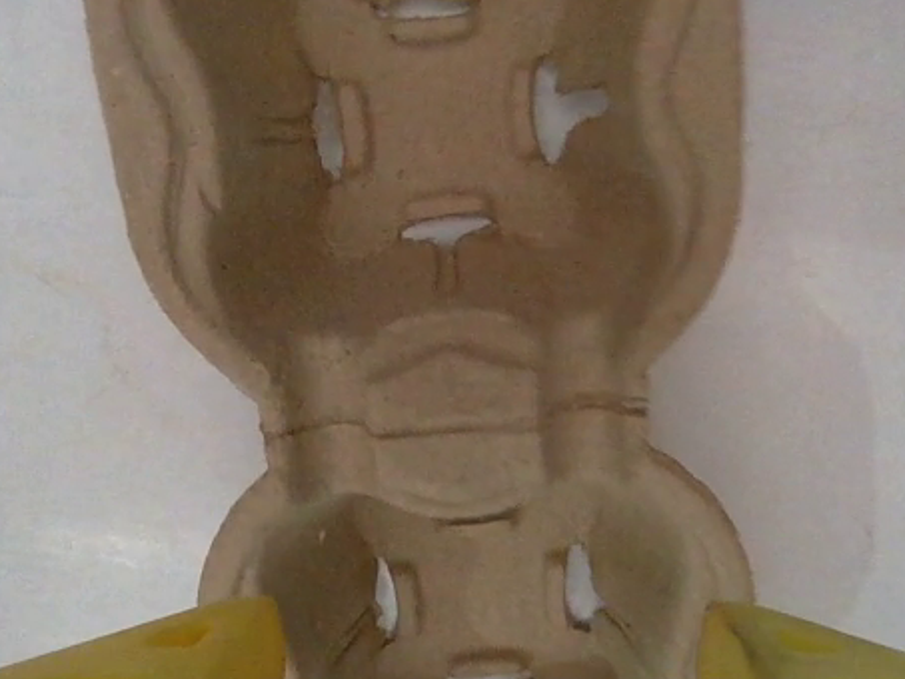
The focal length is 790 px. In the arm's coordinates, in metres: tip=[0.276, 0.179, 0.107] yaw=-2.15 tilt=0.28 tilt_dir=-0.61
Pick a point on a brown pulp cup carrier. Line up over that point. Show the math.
Brown pulp cup carrier: pixel (448, 386)
Where the gripper would land: (489, 493)
Gap right in the picture ≈ -0.007 m
Gap up in the picture ≈ 0.020 m
Picture right, in the arm's axes = (cos(yaw), sin(yaw)) = (cos(-2.15), sin(-2.15)) = (-0.547, -0.837)
Picture up, in the arm's axes = (-sin(yaw), cos(yaw)) = (0.837, -0.547)
Move = gap right × picture right + gap up × picture up = -0.007 × (-0.547, -0.837) + 0.020 × (0.837, -0.547) = (0.021, -0.005) m
New position = tip + move = (0.276, 0.179) + (0.021, -0.005) = (0.297, 0.174) m
Distance to move = √(0.021² + (-0.005)²) = 0.022 m
Lined up before moving (within 0.02 m)? 0.022 ≥ 0.02, so no
